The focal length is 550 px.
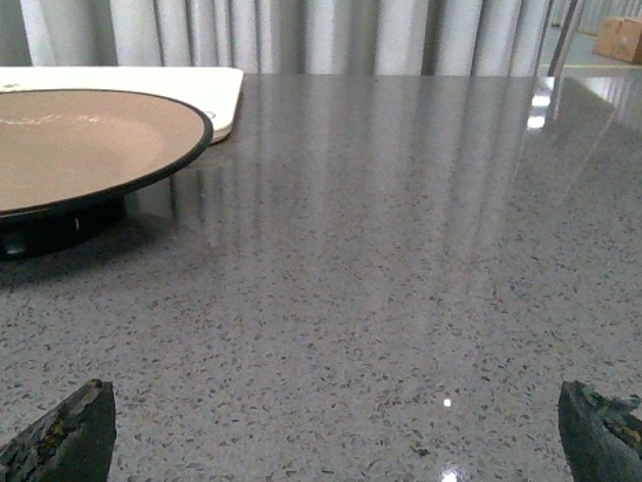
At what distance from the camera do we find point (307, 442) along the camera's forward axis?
16.7 cm

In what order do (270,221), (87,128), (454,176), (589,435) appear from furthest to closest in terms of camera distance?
(454,176) → (87,128) → (270,221) → (589,435)

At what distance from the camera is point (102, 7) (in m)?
0.688

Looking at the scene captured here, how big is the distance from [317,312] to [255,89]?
1.504 feet

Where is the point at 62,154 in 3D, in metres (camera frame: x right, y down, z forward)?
(-0.164, -0.055, 0.339)

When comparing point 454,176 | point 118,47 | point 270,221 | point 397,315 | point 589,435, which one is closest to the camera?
point 589,435

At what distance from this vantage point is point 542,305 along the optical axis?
24.9 cm

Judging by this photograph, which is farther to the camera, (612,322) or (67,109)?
(67,109)

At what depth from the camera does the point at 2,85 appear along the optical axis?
0.595m

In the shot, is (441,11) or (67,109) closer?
(67,109)

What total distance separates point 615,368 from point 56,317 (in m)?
0.222

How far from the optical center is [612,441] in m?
0.086

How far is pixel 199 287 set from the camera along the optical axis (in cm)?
24.8

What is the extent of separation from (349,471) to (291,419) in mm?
27

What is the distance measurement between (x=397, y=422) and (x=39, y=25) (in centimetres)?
68.8

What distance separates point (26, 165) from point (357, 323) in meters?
0.228

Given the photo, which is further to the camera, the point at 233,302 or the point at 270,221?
the point at 270,221

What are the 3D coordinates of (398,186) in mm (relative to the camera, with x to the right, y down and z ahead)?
(52, -37, 378)

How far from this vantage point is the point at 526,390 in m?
0.196

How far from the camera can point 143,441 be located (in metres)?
0.164

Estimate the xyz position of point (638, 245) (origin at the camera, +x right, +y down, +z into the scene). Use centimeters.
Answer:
(17.2, 0.3, 30.9)

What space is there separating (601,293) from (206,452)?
0.645ft

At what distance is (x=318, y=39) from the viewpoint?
70.4 centimetres
